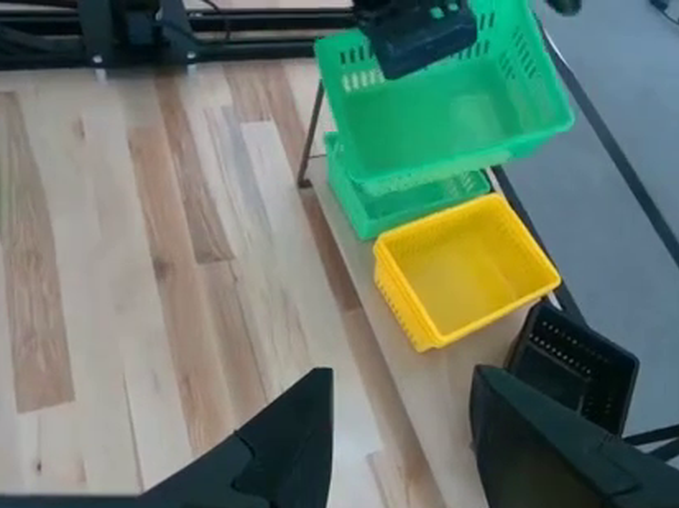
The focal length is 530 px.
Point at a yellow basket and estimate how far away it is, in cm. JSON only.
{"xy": [464, 268], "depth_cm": 57.0}
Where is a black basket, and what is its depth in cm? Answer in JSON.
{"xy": [563, 360], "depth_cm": 53.8}
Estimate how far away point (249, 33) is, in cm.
72.1
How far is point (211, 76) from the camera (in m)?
0.675
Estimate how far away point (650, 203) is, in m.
2.092
